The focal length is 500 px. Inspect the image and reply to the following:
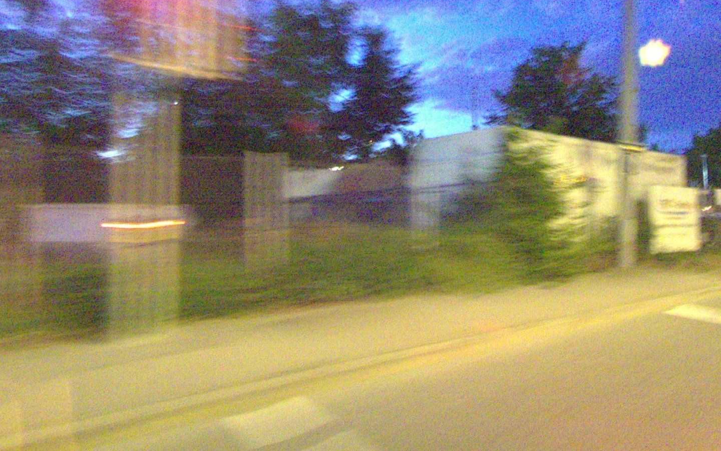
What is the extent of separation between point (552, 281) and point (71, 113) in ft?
41.3

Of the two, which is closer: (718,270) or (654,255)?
(718,270)

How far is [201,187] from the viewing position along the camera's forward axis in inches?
652

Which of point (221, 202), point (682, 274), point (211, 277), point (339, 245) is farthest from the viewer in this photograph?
point (221, 202)

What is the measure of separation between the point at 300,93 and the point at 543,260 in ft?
27.5

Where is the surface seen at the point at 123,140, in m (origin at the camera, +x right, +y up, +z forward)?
(-7.03, 2.44, 14.80)

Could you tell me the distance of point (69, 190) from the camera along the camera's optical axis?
16.1m

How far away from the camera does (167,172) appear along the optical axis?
14834 mm

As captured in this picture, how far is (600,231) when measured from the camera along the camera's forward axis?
10.3m

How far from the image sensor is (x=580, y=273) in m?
8.57

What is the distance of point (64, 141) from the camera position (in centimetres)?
1387

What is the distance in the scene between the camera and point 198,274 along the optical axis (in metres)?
5.64

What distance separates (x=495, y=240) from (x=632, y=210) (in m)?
5.45

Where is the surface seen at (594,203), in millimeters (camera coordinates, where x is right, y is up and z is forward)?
(4847, 429, 10178)

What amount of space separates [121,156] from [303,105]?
6.47m

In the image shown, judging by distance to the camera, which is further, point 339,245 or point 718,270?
point 718,270

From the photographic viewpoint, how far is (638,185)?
1207 centimetres

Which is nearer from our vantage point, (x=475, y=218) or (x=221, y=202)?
(x=475, y=218)

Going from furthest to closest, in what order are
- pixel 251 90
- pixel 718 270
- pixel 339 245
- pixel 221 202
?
pixel 221 202, pixel 251 90, pixel 718 270, pixel 339 245

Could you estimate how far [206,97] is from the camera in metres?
16.3

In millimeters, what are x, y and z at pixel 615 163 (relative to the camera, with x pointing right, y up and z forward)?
(5936, 1395, 11411)

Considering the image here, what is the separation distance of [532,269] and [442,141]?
3.53m

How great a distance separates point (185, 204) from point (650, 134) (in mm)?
31885
